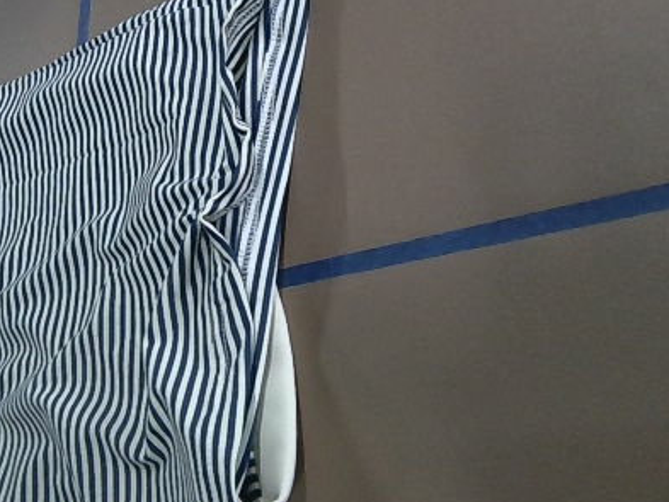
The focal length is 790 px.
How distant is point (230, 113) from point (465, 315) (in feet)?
0.516

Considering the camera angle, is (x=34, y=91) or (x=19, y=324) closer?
(x=19, y=324)

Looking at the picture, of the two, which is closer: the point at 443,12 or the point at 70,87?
the point at 443,12

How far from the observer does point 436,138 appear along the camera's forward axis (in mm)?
351

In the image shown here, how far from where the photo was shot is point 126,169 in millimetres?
455

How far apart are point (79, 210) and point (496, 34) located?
262 millimetres

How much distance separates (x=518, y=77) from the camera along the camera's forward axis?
0.338 m

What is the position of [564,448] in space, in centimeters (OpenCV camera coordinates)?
(8.2, 7.1, 28.9)

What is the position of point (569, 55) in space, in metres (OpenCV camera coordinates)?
(0.097, -0.081, 0.328)

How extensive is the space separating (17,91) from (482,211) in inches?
13.93

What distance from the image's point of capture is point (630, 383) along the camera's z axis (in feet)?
0.929

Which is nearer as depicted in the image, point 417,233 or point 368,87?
point 417,233

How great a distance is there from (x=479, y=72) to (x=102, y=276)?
234mm

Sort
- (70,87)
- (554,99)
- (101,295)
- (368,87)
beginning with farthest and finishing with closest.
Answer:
1. (70,87)
2. (101,295)
3. (368,87)
4. (554,99)

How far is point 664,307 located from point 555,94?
0.321 ft

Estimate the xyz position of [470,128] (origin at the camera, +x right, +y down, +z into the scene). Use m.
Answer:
(0.059, -0.053, 0.344)

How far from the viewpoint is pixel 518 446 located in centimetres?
29.7

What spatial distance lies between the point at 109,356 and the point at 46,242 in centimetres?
10.6

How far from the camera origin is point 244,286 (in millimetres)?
363

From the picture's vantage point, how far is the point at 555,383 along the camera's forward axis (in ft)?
0.971

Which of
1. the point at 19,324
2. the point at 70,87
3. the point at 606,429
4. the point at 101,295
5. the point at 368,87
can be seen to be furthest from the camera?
the point at 70,87

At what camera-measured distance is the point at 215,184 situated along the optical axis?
38.3cm

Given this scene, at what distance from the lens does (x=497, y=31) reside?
350 millimetres
